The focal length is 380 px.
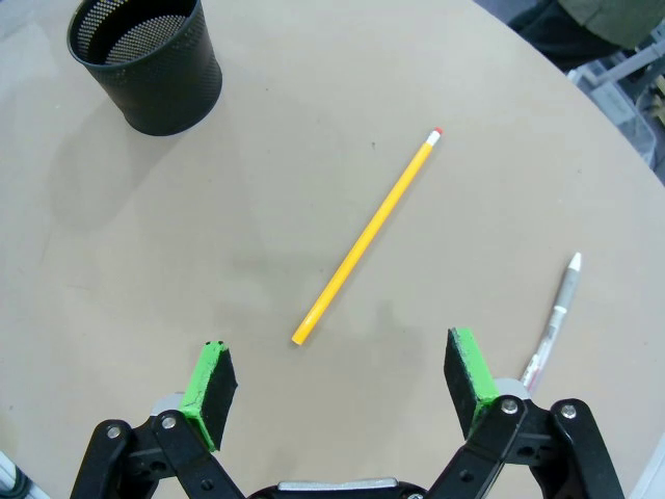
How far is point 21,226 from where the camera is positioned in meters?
0.217

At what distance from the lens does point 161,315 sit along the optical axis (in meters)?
0.230

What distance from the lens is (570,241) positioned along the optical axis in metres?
0.278

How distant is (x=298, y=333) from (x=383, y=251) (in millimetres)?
79

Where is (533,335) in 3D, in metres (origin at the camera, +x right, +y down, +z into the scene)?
(0.159, 0.061, 0.266)

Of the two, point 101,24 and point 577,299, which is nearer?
point 101,24

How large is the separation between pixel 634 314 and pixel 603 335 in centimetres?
5.4

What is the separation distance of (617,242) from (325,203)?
28.0 cm

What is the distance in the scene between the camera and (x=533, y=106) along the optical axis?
0.936 feet

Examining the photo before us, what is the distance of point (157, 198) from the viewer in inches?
9.28

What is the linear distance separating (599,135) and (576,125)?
34mm

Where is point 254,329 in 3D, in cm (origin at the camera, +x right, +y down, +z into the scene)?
(-5.1, 4.6, 23.8)

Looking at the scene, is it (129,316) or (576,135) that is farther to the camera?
(576,135)

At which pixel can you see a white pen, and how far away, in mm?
[552,320], 264 mm

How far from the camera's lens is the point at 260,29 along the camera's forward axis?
25.7cm

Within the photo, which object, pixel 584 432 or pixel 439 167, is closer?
pixel 584 432

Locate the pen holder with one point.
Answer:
(145, 61)

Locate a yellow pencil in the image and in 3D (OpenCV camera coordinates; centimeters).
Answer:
(369, 234), at (2.4, -1.6, 24.9)

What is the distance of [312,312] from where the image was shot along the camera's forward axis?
239 mm

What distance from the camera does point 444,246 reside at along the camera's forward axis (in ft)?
0.856
